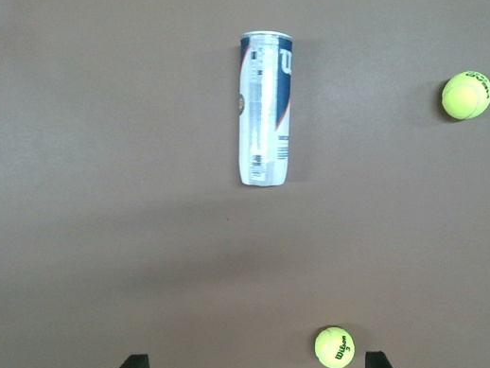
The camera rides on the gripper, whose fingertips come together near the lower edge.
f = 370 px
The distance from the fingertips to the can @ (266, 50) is 43 centimetres.
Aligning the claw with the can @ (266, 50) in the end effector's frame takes 1 centimetre left and 25 centimetres up.
